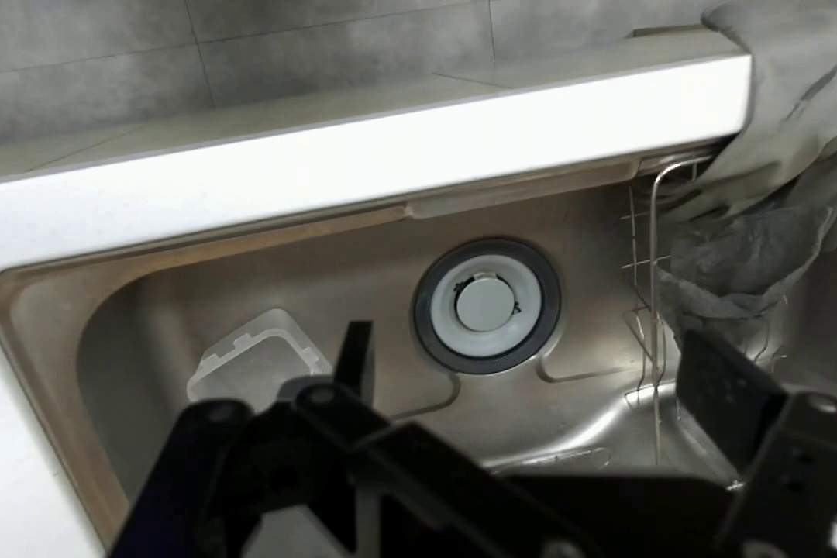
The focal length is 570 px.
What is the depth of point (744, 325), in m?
0.62
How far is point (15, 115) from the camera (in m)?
1.19
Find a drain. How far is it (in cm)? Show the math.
Location: (487, 289)
Opposite edges: (413, 306), (559, 306)
Span in pixels = 559 − 413 = 146 px
Actual span ≈ 19.1 cm
Distance from the camera = focal length × actual span ÷ span in pixels = 570 × 19.1 ÷ 146 = 74.6 cm
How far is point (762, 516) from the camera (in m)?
0.08
